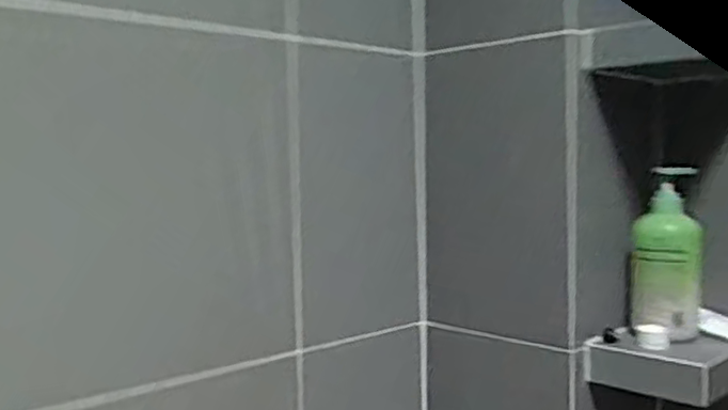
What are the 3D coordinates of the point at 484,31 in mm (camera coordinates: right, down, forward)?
(171, -247, 1042)

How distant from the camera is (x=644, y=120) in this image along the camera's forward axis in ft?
3.77

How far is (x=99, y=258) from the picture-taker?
97.7 centimetres

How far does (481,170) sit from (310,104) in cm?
37.3

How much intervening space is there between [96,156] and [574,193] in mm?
776

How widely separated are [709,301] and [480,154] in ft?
1.60

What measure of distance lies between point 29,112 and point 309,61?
39.0 cm

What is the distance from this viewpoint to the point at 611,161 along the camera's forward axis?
1.20 m

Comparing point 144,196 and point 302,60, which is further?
point 302,60

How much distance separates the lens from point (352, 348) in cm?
101.4

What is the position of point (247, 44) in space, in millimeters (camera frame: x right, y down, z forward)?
(-142, -195, 890)

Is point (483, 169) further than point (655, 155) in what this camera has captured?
Yes

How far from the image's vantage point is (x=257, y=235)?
0.94 metres

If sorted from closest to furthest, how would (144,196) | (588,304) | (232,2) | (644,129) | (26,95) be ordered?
1. (26,95)
2. (144,196)
3. (232,2)
4. (644,129)
5. (588,304)

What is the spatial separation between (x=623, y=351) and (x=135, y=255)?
0.65 m

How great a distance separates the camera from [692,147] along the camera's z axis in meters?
1.28

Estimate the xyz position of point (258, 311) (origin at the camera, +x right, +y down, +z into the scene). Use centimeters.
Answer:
(-15.0, 15.2, 104.7)

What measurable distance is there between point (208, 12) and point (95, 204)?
32.4 cm

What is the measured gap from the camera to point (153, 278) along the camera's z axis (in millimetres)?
1001

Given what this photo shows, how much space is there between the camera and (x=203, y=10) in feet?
3.44

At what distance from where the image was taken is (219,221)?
92.0 centimetres

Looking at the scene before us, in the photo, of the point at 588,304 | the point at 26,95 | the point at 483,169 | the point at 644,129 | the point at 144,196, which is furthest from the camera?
the point at 588,304
